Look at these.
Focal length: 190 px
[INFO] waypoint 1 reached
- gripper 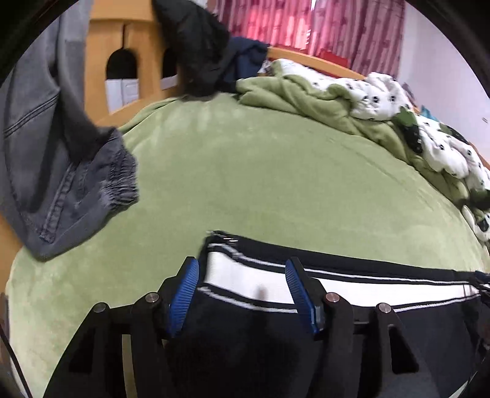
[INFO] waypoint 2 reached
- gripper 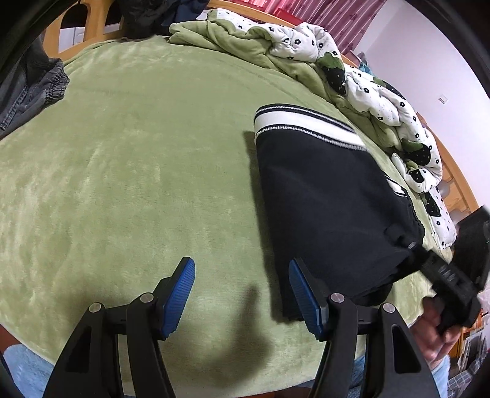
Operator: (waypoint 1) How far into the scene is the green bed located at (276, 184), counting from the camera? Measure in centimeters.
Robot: 29
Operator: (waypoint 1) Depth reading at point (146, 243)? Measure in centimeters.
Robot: 19
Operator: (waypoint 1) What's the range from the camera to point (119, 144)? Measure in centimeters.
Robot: 26
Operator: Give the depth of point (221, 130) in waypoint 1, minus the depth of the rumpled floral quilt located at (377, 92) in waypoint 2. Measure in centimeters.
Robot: -12
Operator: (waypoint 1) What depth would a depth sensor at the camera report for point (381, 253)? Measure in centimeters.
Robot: 21
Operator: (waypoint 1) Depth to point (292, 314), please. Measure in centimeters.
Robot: 13
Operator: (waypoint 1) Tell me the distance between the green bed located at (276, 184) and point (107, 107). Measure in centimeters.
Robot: 41
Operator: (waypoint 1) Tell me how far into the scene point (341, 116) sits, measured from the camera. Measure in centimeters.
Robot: 53
